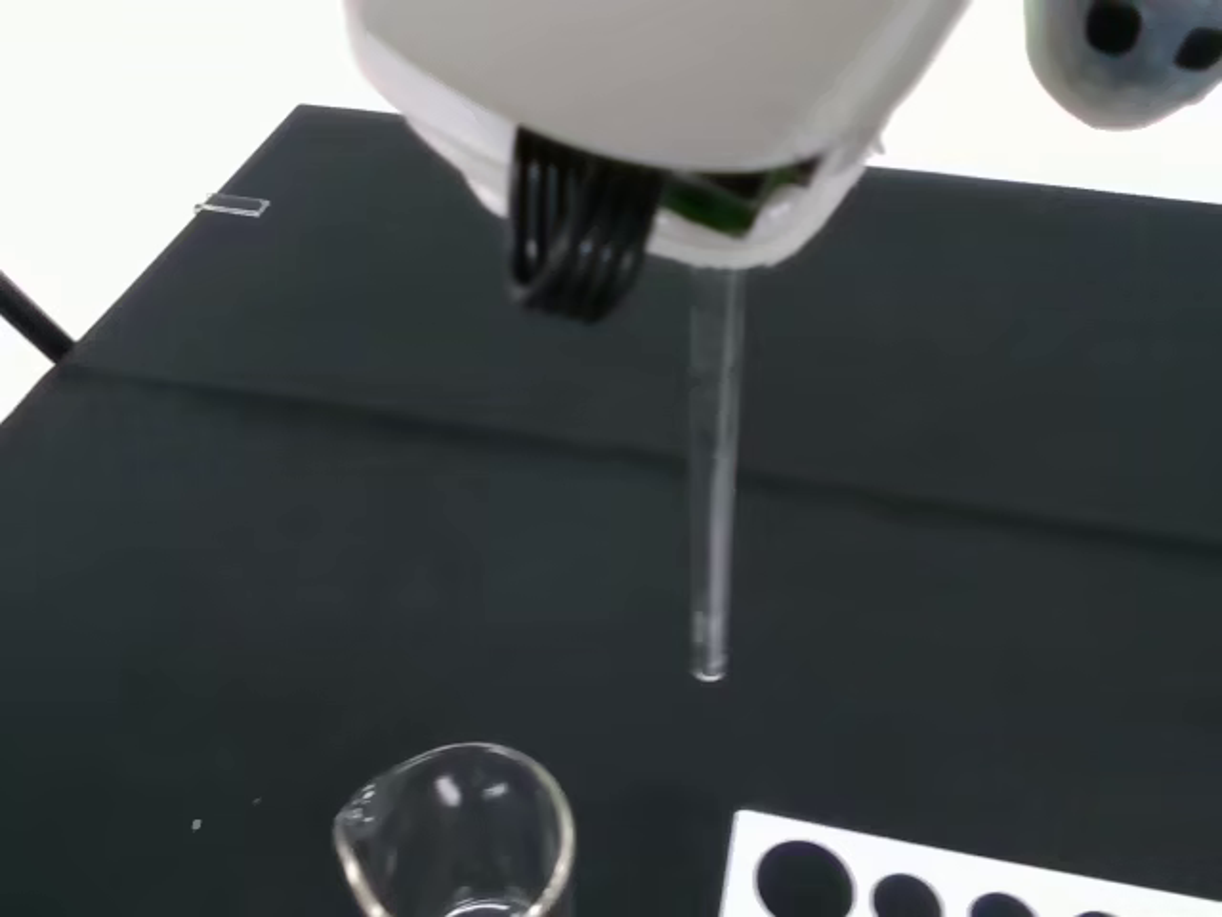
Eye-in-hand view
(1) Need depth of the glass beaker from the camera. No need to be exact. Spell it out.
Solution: Three hundred ninety-nine millimetres
